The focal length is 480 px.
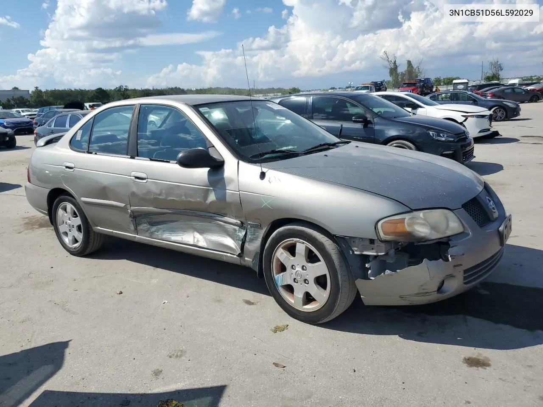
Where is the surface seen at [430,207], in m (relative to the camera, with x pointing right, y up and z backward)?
(1.10, -0.03, -3.30)

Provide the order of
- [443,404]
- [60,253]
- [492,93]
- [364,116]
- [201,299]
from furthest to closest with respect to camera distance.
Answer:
1. [492,93]
2. [364,116]
3. [60,253]
4. [201,299]
5. [443,404]

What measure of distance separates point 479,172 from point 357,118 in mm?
2716

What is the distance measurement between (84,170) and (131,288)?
54.6 inches

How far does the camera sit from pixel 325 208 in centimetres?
337

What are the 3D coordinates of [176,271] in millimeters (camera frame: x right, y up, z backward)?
(-968, -691, -4883)

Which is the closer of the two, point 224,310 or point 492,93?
point 224,310

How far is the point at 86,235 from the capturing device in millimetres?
5234

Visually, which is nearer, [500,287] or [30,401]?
[30,401]

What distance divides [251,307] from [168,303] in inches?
29.7

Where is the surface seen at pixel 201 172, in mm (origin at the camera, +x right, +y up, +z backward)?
(-595, 264, -4055)

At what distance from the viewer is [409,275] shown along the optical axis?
3.21 metres

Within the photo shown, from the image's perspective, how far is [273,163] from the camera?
3.86m

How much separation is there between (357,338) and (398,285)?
1.68 ft

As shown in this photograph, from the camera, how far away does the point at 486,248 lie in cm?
341

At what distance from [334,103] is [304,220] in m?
5.90

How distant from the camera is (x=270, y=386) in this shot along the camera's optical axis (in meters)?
2.94

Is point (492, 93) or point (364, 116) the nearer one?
point (364, 116)

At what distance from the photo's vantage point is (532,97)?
34.7m

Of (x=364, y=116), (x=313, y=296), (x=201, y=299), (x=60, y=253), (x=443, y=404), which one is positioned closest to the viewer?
(x=443, y=404)

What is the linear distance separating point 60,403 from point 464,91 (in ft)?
68.0

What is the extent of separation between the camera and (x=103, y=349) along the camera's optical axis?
3463 mm

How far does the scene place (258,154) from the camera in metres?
4.01
